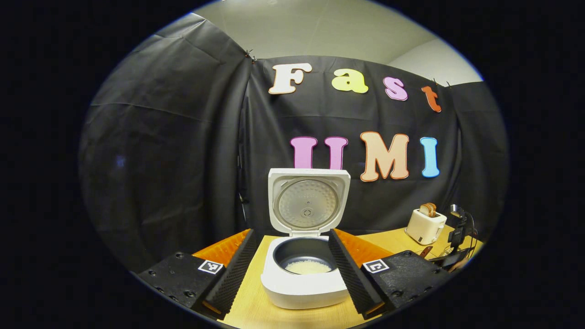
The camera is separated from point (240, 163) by 76.6 cm.
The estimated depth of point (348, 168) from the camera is 75.0 cm.
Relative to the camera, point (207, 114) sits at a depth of 50.6 cm.
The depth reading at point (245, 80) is 74.4 cm.
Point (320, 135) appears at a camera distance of 77.8 cm.
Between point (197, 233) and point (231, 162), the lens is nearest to point (197, 233).
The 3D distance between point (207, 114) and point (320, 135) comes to 58.7 cm.
